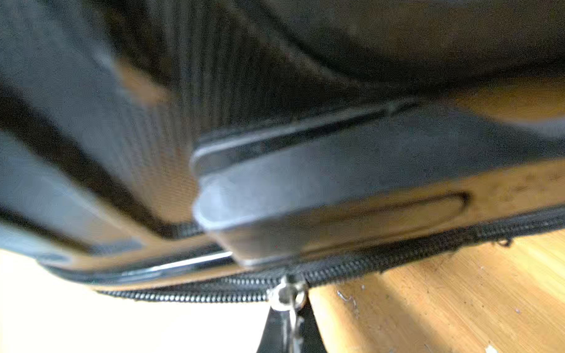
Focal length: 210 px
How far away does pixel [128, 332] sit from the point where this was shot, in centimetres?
about 15.3 cm
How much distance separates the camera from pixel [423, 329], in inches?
about 5.5 in
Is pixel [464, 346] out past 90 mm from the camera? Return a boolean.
true
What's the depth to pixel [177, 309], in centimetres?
about 15.8 cm
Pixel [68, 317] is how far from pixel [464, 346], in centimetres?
about 28.3 cm
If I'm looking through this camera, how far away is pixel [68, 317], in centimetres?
about 16.2 cm
